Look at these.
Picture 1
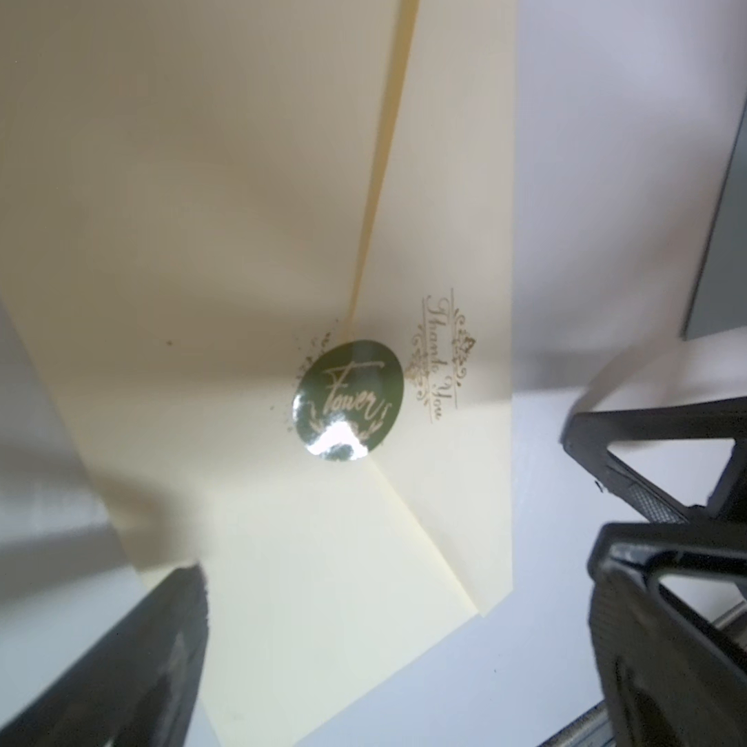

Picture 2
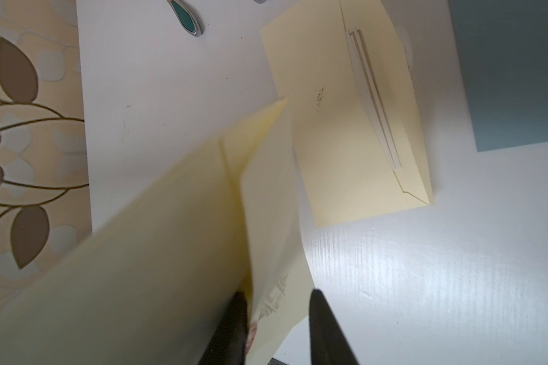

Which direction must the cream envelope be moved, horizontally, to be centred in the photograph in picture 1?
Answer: right
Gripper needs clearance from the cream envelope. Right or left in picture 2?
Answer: left
